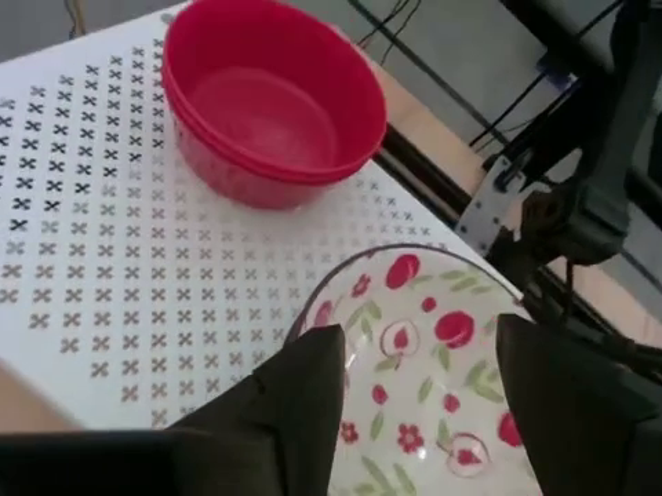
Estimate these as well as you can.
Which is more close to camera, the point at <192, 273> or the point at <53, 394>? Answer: The point at <53, 394>.
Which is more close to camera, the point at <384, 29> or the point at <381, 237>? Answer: The point at <381, 237>.
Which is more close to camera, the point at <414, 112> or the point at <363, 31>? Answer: The point at <414, 112>.
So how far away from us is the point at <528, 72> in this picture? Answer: 280.0 cm.
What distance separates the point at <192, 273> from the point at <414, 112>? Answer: 48.9 cm.
